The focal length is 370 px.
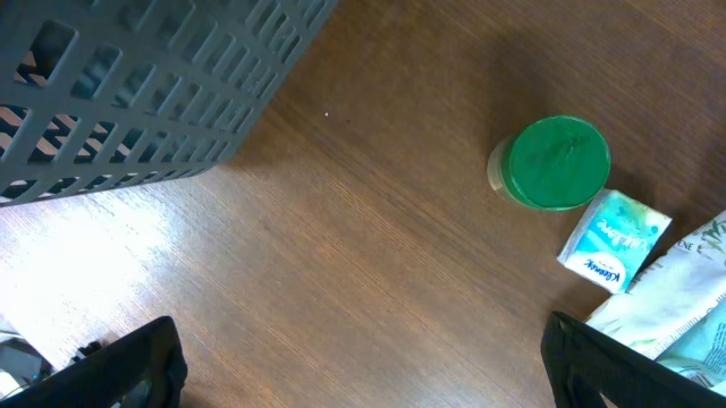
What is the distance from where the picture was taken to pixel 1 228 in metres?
0.419

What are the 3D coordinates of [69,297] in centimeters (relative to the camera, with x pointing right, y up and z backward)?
(-33.3, -10.4, -41.0)

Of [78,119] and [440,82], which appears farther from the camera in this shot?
[440,82]

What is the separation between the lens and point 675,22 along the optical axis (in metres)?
0.313

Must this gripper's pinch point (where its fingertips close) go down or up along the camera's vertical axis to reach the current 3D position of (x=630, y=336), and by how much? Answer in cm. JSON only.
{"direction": "down", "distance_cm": 6.9}

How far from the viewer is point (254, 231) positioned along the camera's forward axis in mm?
375

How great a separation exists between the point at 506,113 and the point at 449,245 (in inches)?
5.19

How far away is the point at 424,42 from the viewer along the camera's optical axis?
0.344 m

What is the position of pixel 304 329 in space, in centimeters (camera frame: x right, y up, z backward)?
(-6.1, -12.6, -37.1)

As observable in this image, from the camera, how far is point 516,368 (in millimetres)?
342

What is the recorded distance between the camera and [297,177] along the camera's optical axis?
0.367 metres

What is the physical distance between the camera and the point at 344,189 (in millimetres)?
360

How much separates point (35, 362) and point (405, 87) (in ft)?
1.680

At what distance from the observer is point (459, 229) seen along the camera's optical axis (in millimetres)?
346

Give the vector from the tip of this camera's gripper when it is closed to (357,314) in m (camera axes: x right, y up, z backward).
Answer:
(-0.006, -0.074, -0.268)

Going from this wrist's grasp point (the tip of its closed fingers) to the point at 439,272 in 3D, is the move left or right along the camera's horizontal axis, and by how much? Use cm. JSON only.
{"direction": "right", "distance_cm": 7.2}

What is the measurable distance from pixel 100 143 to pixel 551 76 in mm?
347

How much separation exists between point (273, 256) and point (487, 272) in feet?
0.685

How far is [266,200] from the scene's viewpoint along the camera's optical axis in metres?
0.372

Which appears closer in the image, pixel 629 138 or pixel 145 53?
pixel 145 53

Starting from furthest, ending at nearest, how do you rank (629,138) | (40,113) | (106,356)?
(629,138)
(40,113)
(106,356)

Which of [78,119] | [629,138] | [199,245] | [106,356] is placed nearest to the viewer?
[106,356]

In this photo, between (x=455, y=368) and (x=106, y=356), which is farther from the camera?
(x=455, y=368)

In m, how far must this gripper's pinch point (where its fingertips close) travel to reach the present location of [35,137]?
0.159

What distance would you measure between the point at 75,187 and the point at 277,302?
0.719 feet

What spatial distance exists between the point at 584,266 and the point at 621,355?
0.267 metres

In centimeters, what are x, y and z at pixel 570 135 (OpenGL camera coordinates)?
(13.9, 4.7, -24.8)
